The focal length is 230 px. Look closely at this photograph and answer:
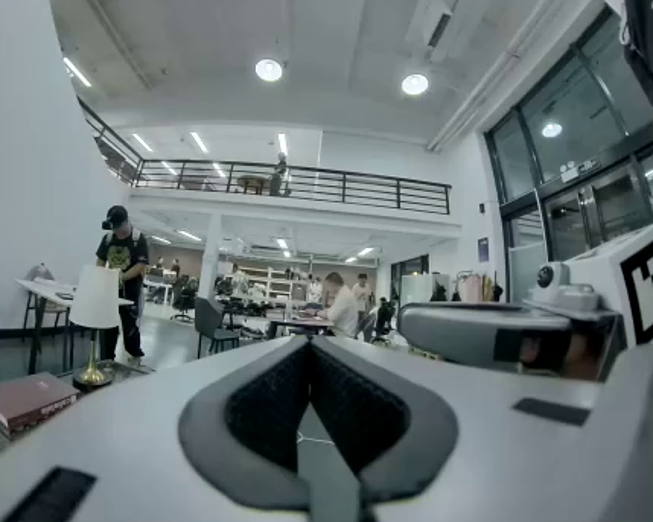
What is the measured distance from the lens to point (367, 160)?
17.000 ft

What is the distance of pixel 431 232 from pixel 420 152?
7.255 ft

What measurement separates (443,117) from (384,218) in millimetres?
3310

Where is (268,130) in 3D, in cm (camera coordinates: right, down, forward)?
(-166.5, -383.9, 592.7)

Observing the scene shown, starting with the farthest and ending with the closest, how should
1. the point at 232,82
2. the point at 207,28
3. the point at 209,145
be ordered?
the point at 209,145 > the point at 232,82 > the point at 207,28

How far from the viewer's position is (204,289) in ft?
13.37

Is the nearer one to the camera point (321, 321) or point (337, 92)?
point (321, 321)

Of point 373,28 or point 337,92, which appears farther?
point 337,92

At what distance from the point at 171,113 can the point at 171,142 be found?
7.289 ft

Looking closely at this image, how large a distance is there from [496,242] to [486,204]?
0.78 meters

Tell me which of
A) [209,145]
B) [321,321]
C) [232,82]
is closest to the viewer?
[321,321]

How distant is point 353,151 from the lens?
5186 mm

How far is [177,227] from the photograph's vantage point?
219.49 inches

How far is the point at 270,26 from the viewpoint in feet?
9.97

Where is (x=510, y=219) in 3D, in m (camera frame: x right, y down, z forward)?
(3.581, -0.683, 3.836)

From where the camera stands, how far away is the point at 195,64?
3706mm

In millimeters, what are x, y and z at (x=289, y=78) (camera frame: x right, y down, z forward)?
(-791, -4297, 4363)

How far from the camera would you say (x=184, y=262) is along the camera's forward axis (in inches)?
283.00

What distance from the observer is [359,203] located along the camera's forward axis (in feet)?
16.25

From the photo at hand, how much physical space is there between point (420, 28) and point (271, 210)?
175.53 inches

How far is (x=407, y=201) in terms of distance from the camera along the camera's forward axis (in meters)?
5.04

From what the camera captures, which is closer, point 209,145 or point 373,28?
point 373,28

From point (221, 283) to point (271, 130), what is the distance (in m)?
4.63
